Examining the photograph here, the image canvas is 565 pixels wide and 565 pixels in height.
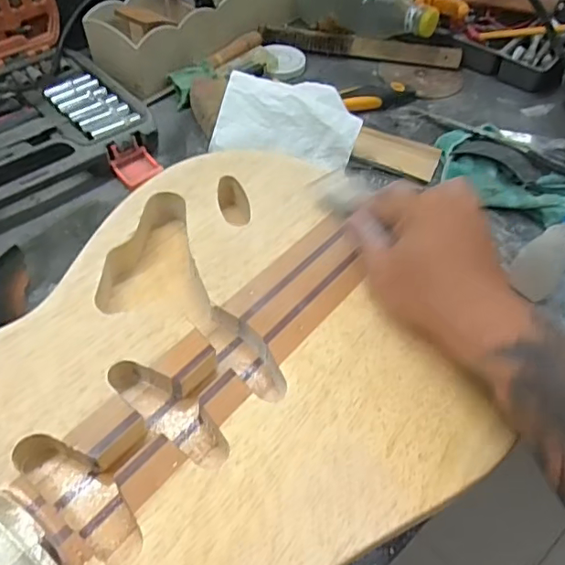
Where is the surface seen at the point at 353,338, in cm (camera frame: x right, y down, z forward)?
(4.5, 3.6, 33.8)

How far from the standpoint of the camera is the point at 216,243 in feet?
1.253

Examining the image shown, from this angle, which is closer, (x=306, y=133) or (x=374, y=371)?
(x=374, y=371)

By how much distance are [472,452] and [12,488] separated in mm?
241

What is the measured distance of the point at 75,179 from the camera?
0.472 metres

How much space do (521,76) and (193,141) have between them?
37.5 cm

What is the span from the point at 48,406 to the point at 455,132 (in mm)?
440

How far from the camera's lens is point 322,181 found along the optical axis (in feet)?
1.410

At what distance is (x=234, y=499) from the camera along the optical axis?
0.268 meters

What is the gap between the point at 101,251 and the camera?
366mm

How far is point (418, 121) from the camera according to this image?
55.2cm

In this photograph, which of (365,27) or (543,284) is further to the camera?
(365,27)

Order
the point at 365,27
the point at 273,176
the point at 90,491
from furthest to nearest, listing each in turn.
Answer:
the point at 365,27
the point at 273,176
the point at 90,491

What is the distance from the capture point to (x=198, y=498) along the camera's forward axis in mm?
267

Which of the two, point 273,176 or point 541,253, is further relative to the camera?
point 273,176

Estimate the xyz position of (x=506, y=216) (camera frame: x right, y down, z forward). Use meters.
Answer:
(0.198, -0.059, 0.468)

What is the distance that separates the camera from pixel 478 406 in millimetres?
312

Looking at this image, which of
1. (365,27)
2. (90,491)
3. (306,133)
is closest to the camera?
(90,491)

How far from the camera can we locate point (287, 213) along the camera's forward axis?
1.341 feet

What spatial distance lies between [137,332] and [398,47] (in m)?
0.467

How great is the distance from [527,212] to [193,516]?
14.86 inches

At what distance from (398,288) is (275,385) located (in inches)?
3.88

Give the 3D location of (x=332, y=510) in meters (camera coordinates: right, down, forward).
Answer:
(0.025, 0.116, 0.268)
